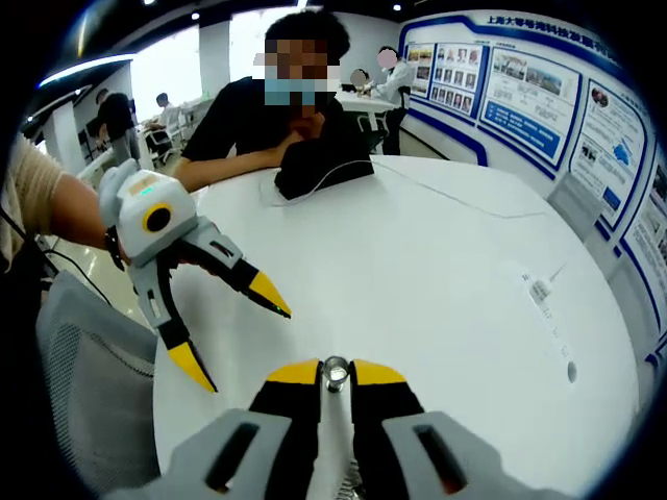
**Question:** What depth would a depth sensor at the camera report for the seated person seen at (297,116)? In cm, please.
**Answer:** 46.4 cm

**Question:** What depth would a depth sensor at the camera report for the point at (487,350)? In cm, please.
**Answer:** 21.1 cm

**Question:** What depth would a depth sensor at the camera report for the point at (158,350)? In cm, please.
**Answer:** 18.7 cm

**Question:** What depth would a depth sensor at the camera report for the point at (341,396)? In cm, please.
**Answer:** 18.3 cm

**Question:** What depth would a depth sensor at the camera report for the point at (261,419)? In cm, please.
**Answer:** 5.0 cm

